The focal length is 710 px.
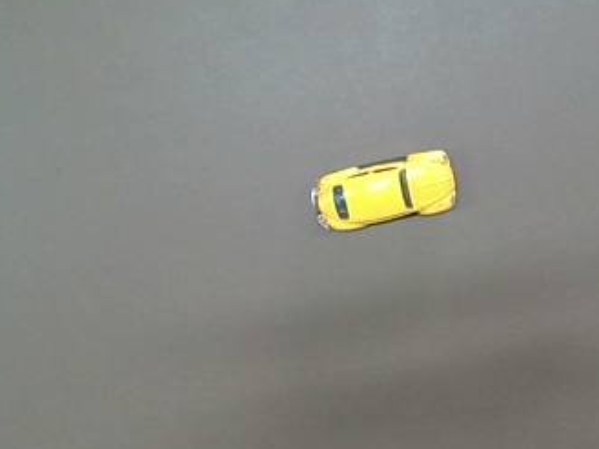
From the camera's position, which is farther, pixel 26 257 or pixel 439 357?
pixel 26 257

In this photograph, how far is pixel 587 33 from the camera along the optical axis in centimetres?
51.5

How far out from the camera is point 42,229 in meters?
0.60

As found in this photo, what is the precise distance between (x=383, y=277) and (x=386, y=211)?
6.0cm

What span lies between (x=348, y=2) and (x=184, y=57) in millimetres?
132

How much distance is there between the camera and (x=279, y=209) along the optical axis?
570 millimetres

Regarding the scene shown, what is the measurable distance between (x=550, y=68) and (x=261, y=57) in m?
0.22

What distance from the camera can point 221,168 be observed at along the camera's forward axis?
0.57 meters

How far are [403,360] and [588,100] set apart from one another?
0.25 m

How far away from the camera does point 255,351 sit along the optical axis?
0.59 metres

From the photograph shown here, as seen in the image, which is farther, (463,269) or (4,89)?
(4,89)

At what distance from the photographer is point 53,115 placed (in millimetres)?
589

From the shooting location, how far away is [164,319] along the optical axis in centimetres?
59.7

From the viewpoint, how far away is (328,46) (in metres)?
0.55

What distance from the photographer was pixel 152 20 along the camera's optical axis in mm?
567

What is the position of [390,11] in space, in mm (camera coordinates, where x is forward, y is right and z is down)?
(537, 69, -159)

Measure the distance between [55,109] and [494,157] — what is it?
344 mm

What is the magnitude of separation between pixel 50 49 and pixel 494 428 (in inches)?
18.28

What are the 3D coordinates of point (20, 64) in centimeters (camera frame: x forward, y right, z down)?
(58.7, -21.2, -12.2)

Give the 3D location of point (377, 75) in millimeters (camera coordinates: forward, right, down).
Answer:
(544, 61, -113)

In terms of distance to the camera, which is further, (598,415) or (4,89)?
(4,89)
